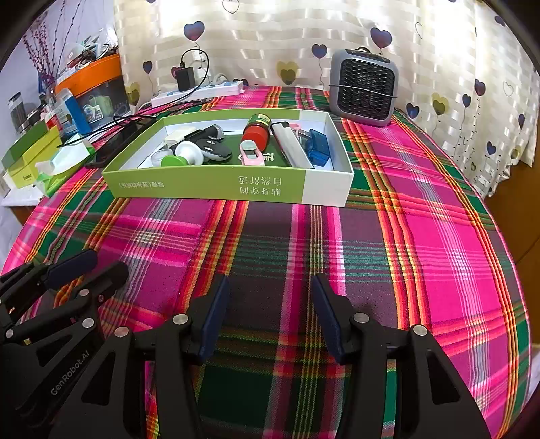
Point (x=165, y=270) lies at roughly thirteen centimetres from the camera.
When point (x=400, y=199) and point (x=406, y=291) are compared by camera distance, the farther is point (x=400, y=199).
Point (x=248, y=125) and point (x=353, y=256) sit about seventeen centimetres from each other.
